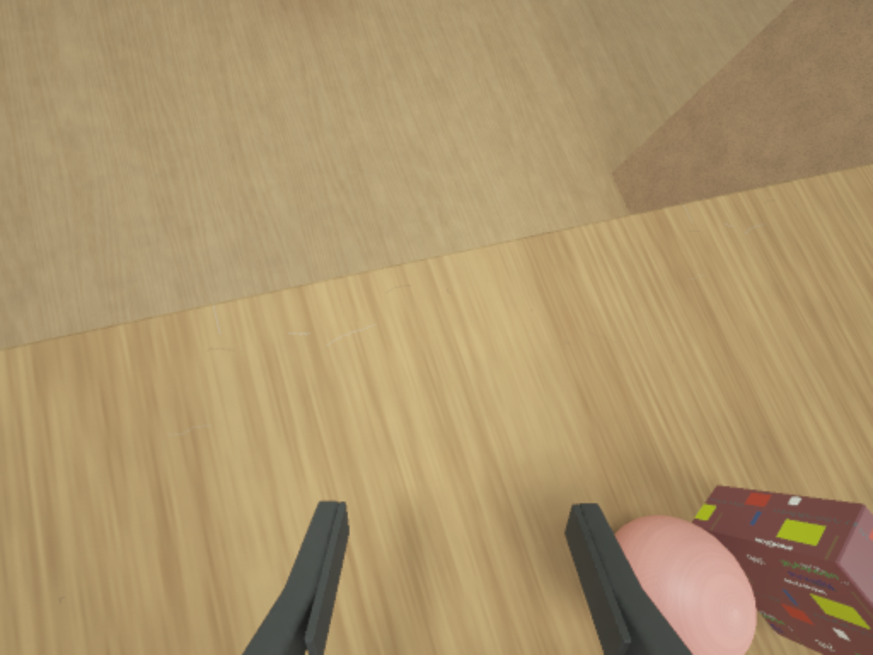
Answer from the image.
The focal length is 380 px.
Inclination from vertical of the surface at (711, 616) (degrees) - 70°
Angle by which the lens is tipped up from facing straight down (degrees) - 21°
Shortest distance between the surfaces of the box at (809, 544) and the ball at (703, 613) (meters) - 0.020 meters
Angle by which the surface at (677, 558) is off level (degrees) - 49°
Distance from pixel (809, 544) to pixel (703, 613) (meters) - 0.072 meters
